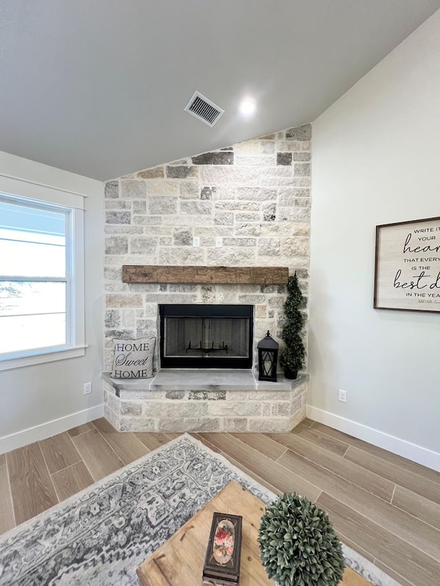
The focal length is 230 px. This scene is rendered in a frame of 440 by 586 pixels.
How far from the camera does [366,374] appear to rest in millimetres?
2018

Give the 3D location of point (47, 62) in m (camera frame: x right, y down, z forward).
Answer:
(-0.97, -1.30, 1.30)

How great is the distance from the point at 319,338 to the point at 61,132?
279 centimetres

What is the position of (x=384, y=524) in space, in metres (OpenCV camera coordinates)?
(0.94, 1.32, 1.32)

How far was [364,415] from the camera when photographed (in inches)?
79.7

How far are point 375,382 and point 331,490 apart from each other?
0.92 meters

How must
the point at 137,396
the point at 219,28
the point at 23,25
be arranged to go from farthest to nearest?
the point at 137,396, the point at 219,28, the point at 23,25

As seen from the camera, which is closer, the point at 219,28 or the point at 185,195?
the point at 219,28

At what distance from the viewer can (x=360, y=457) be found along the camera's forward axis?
1.83 metres

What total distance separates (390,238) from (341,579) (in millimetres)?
2022

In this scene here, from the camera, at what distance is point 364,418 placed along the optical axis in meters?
2.03

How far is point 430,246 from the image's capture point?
1688 mm

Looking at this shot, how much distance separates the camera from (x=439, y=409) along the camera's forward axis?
66.4 inches

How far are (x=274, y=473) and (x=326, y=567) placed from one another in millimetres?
1148

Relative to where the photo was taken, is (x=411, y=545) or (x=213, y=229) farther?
(x=213, y=229)

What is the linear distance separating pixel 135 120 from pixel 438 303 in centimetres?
264

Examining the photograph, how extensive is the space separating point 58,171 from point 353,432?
353 centimetres

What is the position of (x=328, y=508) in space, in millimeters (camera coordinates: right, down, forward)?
(660, 1311, 1409)

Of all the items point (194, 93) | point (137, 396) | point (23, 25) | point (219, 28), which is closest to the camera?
point (23, 25)

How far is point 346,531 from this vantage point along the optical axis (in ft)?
4.17

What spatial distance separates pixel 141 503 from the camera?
4.60 ft

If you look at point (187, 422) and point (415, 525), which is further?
point (187, 422)

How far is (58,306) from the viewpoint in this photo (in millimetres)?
2172
